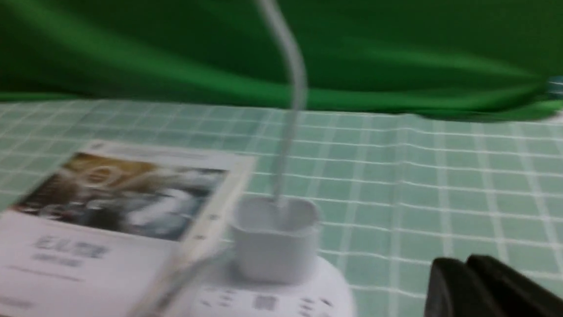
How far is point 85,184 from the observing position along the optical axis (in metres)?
0.48

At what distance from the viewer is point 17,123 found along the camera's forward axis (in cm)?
67.8

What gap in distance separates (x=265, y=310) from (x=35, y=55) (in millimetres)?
603

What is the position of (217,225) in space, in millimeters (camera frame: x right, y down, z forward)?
(-65, 68, 453)

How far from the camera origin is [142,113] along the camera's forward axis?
68.3cm

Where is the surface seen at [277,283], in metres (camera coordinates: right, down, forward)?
(-0.003, 0.100, 0.354)

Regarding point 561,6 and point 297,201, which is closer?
point 297,201

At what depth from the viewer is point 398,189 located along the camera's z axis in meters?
0.49

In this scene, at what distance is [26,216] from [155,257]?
152 millimetres

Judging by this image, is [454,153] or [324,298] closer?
[324,298]

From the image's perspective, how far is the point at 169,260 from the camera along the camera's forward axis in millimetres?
381

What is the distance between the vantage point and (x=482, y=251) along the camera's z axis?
409mm

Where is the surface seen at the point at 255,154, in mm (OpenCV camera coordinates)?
(-34, -5, 571)

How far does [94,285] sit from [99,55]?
0.45 m

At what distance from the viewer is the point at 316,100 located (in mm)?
664

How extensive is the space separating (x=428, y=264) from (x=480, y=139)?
0.24 metres

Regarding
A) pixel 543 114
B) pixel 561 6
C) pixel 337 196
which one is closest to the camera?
pixel 337 196

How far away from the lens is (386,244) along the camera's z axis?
1.392 ft

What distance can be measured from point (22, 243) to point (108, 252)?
83 mm

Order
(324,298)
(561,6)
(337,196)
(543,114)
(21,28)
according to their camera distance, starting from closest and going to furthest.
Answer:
(324,298), (337,196), (561,6), (543,114), (21,28)

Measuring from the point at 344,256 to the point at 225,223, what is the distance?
126 mm

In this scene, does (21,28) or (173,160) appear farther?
(21,28)

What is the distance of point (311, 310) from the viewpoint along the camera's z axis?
331mm
